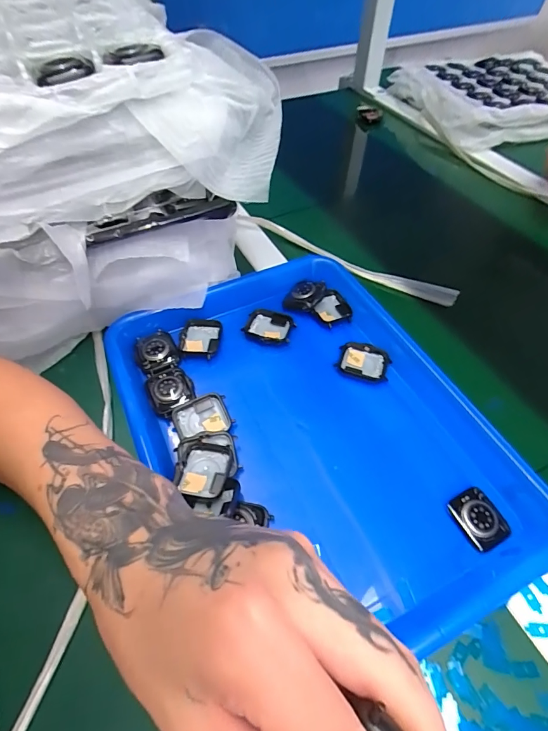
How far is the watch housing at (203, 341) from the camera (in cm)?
37.1
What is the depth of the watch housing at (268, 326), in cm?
38.1
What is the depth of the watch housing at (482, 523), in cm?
27.9
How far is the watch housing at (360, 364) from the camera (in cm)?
35.8
